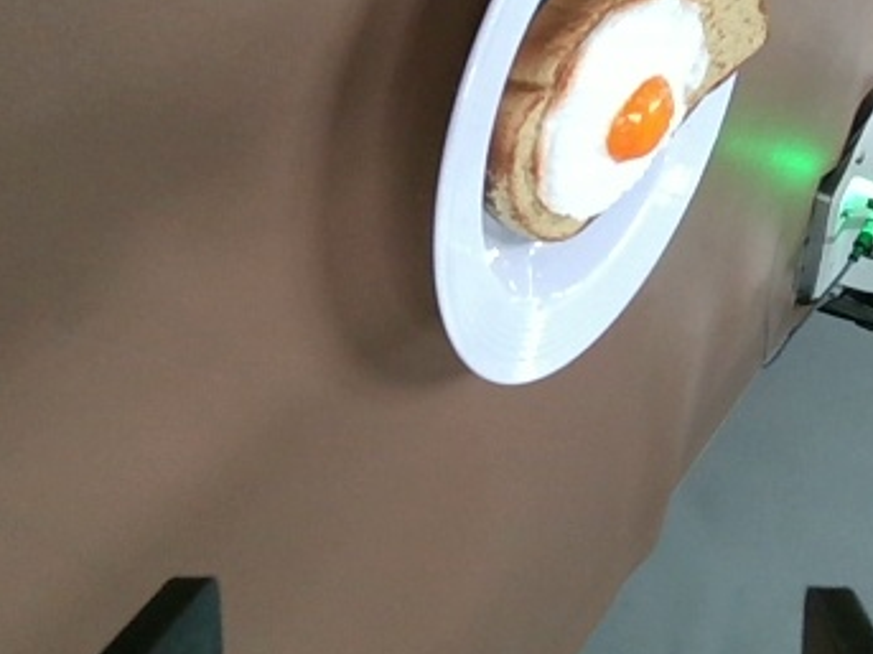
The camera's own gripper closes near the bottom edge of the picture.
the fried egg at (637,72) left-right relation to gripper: Right.
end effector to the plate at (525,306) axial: 8.7 in.
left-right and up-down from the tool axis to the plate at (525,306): Left by 0.4 in, up by 1.1 in.
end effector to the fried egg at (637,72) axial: 7.7 in.
